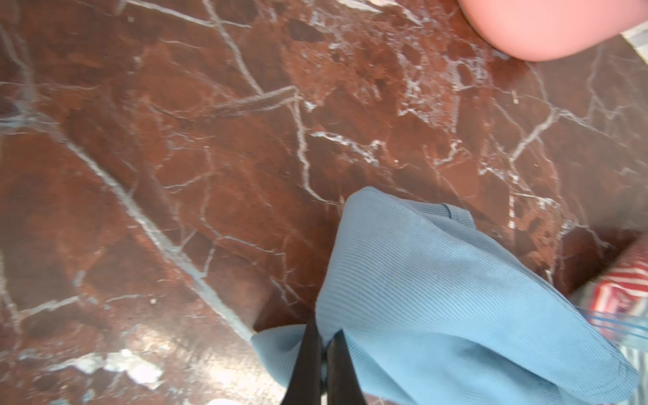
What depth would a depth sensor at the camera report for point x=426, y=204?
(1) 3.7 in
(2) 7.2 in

(2)

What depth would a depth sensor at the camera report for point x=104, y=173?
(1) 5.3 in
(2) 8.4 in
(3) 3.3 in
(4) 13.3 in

(1)

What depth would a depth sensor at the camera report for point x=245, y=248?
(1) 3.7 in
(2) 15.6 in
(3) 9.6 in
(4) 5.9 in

(4)

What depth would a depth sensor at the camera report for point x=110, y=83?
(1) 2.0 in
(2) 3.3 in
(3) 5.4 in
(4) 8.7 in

(3)

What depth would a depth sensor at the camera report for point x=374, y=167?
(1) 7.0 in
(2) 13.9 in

(1)

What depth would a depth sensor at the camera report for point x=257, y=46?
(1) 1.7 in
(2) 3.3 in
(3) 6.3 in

(3)

